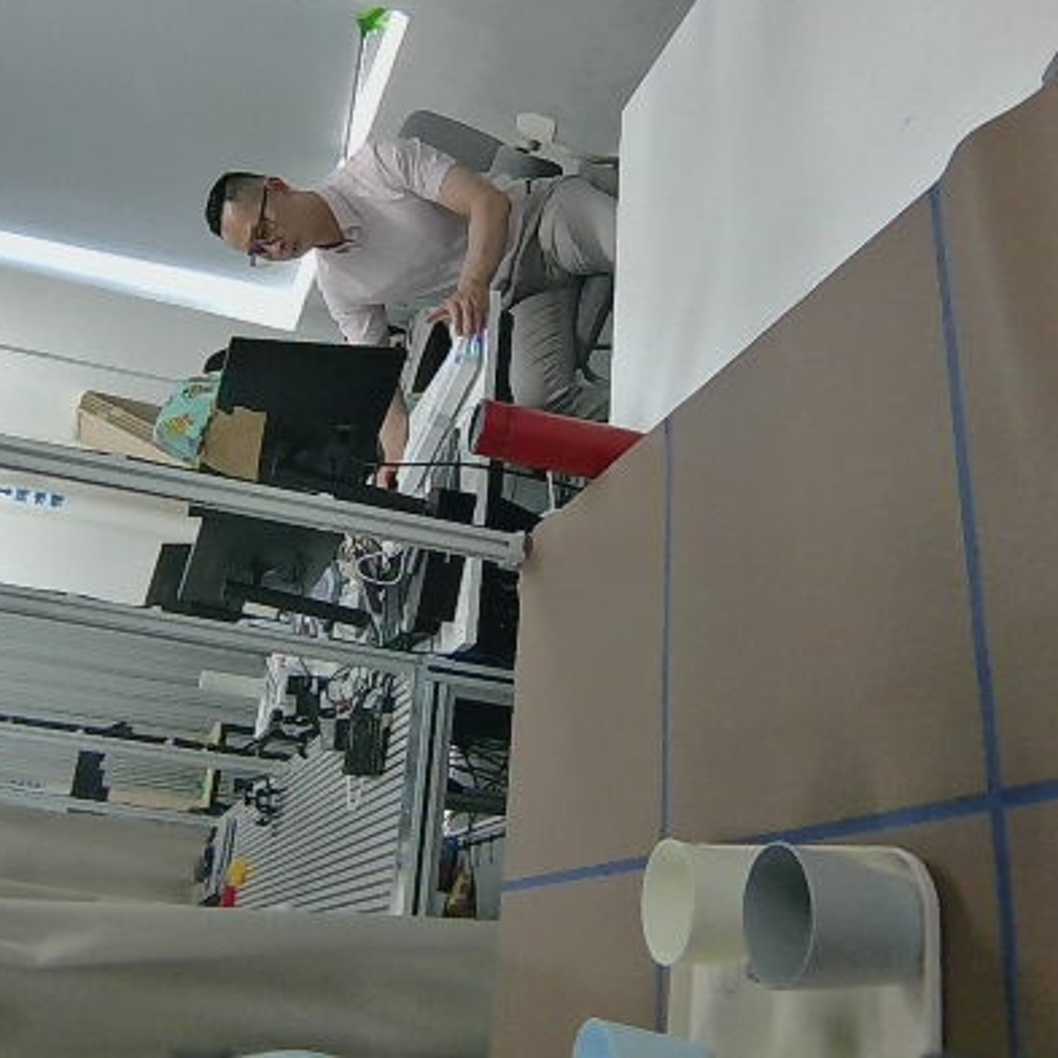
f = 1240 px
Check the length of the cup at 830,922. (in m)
0.097 m
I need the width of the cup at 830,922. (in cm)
6.8 cm
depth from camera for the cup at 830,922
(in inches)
25.8 in
